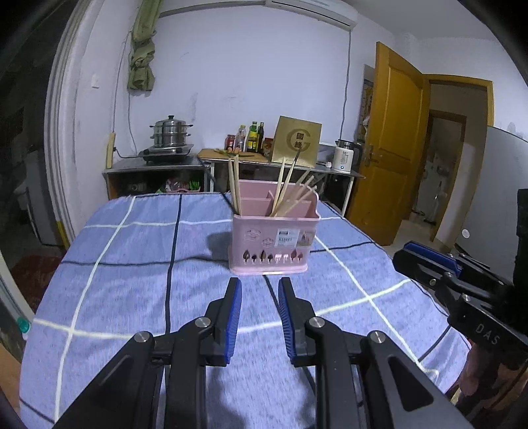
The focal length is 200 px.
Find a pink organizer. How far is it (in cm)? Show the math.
Location: (266, 245)
Edges: (232, 225), (315, 235)
Span in pixels = √((315 − 232)² + (235 − 225)²) = 84 px
Physical span ≈ 14.1 cm
Distance from the camera = focal length × physical span ÷ span in pixels = 200 × 14.1 ÷ 84 = 33.6 cm
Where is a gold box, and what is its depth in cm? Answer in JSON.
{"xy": [294, 133], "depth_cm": 115.5}
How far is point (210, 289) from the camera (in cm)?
30.4
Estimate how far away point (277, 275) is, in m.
0.35
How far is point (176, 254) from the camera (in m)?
0.36
